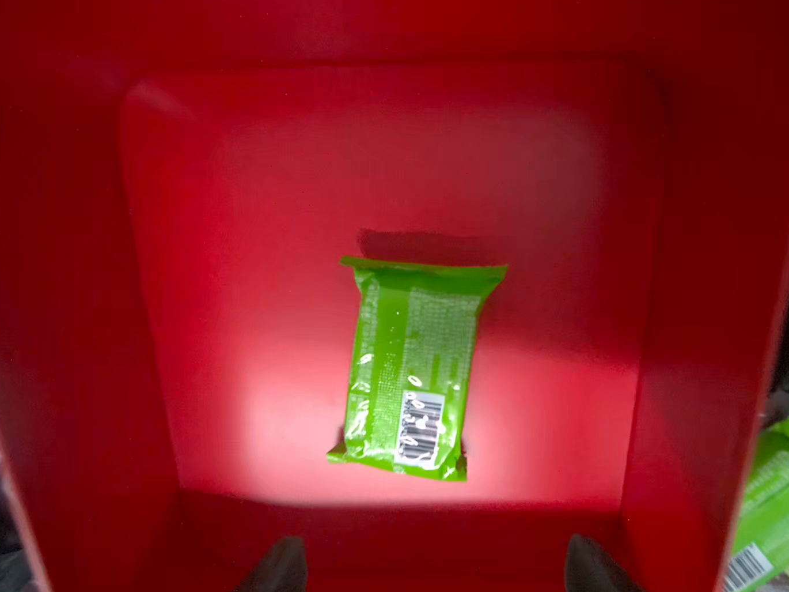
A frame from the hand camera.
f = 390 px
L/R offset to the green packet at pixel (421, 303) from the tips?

Left: 0.5 centimetres

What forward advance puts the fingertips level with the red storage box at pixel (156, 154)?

8.0 centimetres

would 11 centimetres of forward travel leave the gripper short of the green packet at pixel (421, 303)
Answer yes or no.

No

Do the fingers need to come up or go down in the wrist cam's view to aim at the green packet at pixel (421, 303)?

Up

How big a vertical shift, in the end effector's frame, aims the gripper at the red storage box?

Up: 8.0 centimetres

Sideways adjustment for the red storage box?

Left: 9.5 centimetres

